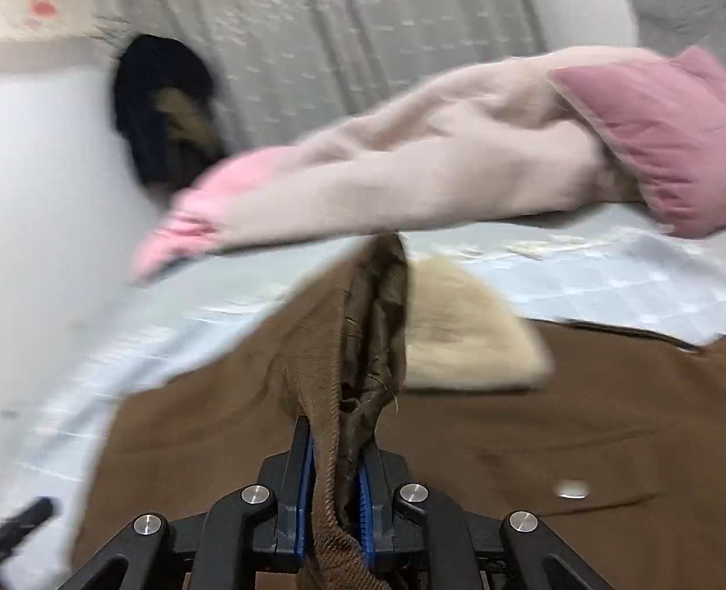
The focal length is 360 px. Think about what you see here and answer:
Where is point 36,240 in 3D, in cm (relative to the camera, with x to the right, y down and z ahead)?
(-125.5, -25.7, 93.1)

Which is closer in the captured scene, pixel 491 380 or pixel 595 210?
pixel 491 380

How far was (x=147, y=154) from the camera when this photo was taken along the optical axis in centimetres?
148.9

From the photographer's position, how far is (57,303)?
1.007 metres

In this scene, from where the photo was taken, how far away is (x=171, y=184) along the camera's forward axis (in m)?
1.706

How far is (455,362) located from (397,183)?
44.9cm

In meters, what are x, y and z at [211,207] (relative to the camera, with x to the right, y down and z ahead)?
(-0.362, -0.220, 0.790)

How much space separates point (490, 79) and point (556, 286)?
461 mm

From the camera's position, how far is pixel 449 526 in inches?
2.35

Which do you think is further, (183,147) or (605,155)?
(183,147)

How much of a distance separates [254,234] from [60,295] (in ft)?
3.360

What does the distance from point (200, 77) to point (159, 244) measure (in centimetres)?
136.6

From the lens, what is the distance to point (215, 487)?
0.180 meters

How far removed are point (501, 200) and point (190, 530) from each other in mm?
592

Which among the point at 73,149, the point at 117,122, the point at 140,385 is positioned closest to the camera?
the point at 140,385

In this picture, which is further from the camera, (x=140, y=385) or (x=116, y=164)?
(x=116, y=164)

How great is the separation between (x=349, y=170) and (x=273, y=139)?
145.5 cm

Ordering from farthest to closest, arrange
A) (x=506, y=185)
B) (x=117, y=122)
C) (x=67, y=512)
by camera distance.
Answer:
(x=117, y=122), (x=506, y=185), (x=67, y=512)

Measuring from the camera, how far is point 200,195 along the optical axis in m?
0.851

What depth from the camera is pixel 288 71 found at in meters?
1.651

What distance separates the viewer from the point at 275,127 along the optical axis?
1.820 metres

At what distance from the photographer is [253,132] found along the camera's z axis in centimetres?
182.2

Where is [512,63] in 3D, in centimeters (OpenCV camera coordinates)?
(30.2, -46.2, 54.9)
